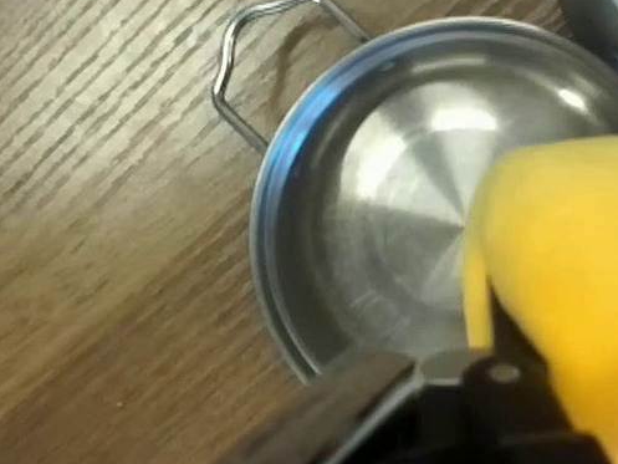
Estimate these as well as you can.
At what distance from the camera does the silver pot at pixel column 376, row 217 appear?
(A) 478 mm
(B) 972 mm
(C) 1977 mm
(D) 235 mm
D
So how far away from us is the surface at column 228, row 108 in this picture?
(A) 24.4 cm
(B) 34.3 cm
A
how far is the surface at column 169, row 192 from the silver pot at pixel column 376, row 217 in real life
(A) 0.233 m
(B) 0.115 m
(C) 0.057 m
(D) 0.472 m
C
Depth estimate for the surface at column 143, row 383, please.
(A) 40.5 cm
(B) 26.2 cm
B
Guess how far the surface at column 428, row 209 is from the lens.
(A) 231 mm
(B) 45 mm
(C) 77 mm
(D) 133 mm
A
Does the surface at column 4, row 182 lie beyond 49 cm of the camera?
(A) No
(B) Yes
A
